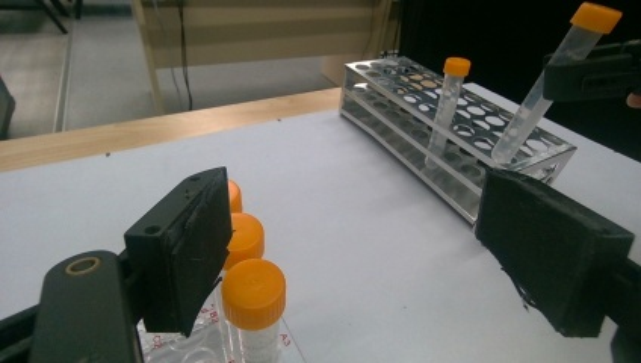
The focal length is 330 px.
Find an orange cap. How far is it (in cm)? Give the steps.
Location: (254, 279)
Opposite edges: (253, 259), (253, 330)
Size in pixels = 330 - 259 = 71 px
Real size ~ 2.2 cm
Depth = focal length * real size / size in pixels = 330 * 2.2 / 71 = 10.2 cm
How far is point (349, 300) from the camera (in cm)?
23.9
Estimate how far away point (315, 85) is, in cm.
228.4
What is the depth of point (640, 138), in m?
0.817
